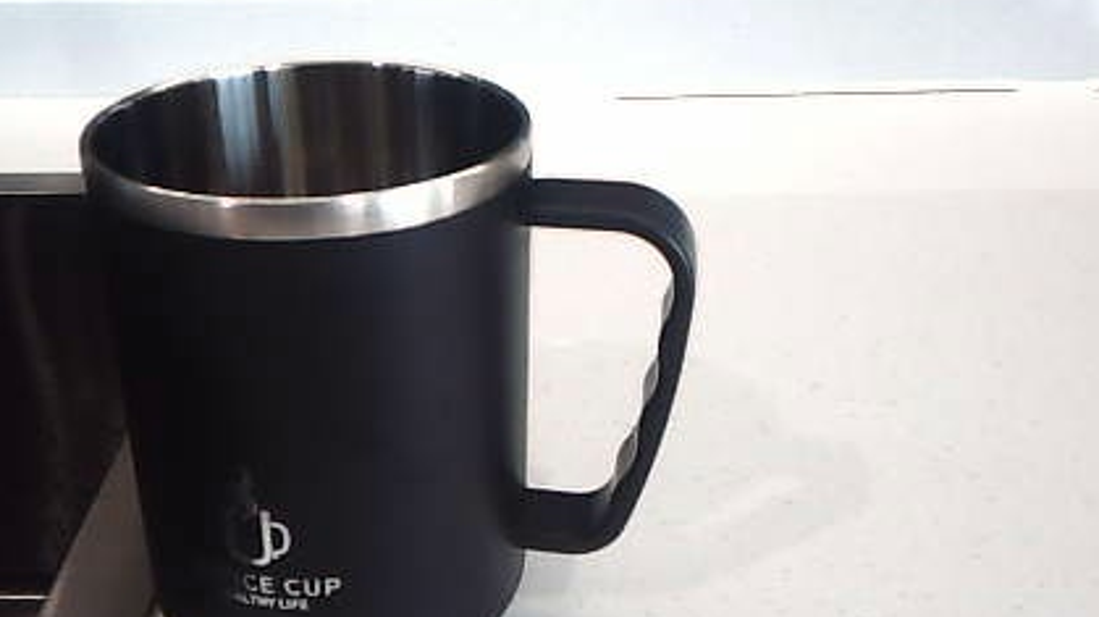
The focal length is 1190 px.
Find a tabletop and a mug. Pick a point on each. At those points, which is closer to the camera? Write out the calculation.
Tabletop: at (940, 552), depth: about 27.8 cm
Mug: at (326, 376), depth: about 20.1 cm
Depths: 20.1 < 27.8
Answer: mug
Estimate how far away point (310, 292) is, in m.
0.193
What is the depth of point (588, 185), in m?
0.213
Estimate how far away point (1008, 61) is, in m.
0.580
